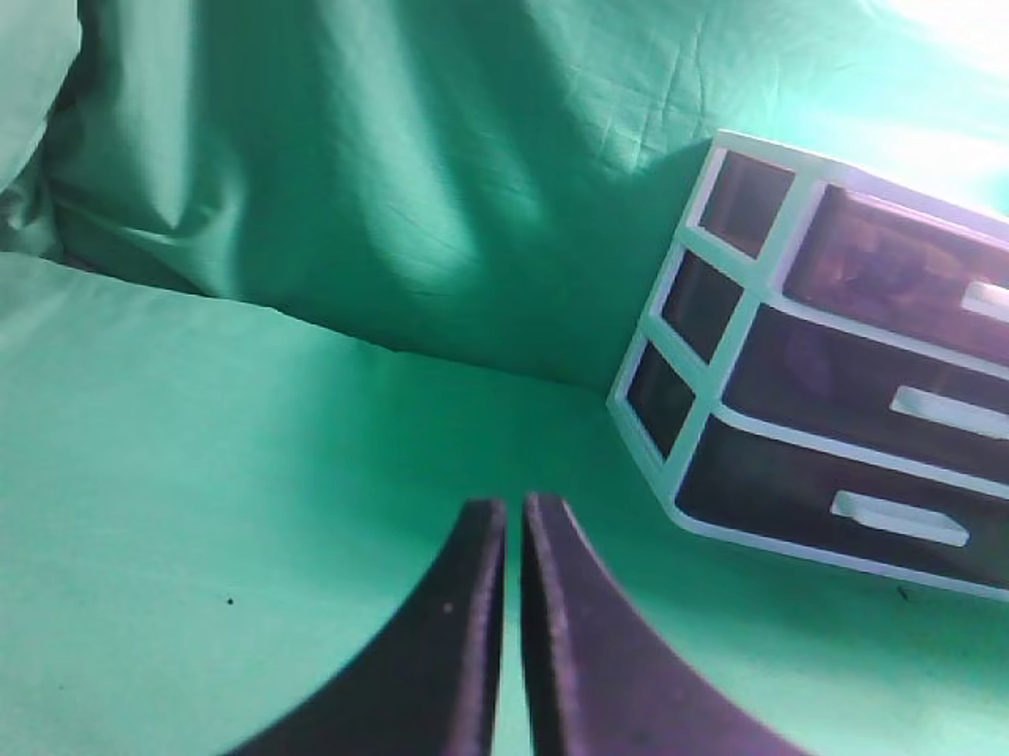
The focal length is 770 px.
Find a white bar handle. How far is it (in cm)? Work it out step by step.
Position in the image: (874, 512)
Endpoints: (833, 504), (969, 534)
Size in the image = √((969 − 833)² + (534 − 504)²) = 139 px
Physical size ≈ 11.3 cm
Depth = focal length × physical size ÷ size in the image = 770 × 11.3 ÷ 139 = 62.6 cm
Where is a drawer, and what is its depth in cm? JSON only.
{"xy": [751, 484], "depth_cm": 60.3}
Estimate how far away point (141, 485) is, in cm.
44.3
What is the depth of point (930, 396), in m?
0.59
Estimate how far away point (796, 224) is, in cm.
54.6
